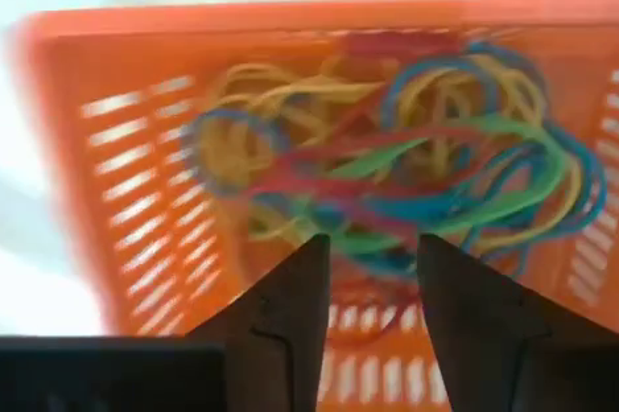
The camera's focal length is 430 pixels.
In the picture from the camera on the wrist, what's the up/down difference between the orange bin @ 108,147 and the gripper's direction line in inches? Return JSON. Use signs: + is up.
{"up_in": 1.0}
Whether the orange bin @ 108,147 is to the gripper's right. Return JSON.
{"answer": false}
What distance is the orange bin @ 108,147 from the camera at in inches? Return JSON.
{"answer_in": 4.0}
